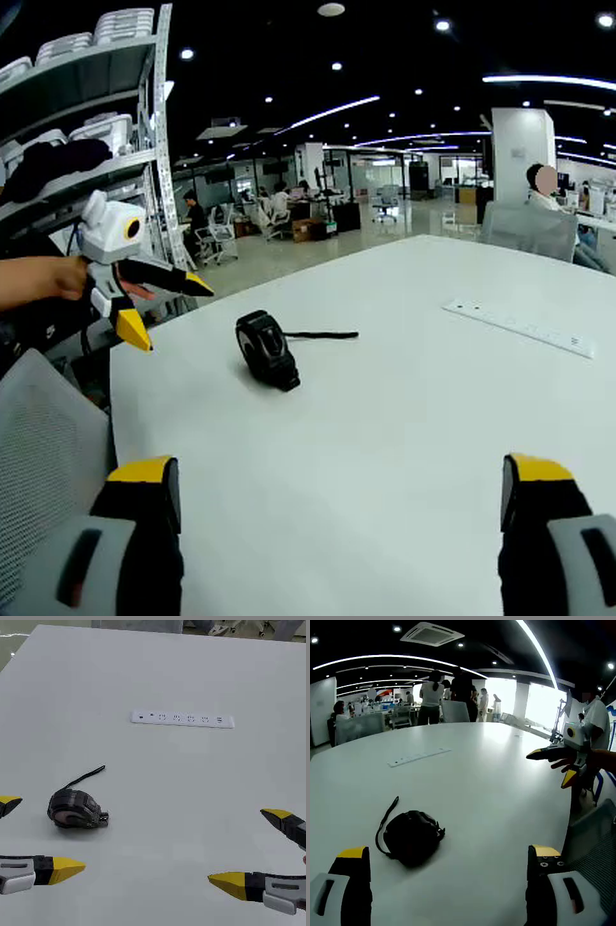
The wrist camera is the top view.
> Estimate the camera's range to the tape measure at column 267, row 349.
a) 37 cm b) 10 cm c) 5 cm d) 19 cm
a
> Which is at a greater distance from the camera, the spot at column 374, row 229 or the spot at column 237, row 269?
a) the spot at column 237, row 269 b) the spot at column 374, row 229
b
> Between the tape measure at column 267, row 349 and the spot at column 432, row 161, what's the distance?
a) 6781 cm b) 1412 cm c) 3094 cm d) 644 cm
d
